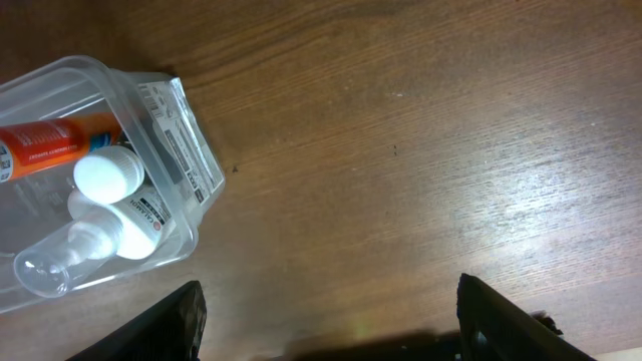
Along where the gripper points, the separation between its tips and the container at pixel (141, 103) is 13.0 cm.
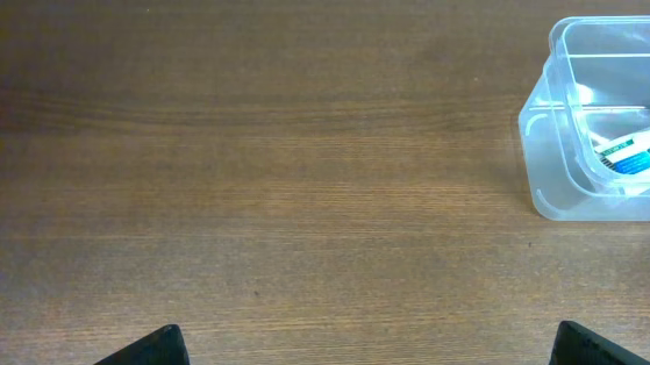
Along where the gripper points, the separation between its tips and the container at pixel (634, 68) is 26.2 cm.
